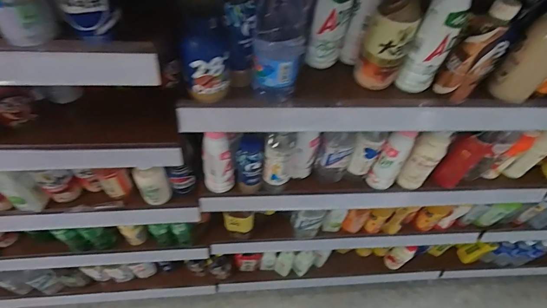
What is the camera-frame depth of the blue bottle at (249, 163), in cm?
68.8
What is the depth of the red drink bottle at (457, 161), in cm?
73.9
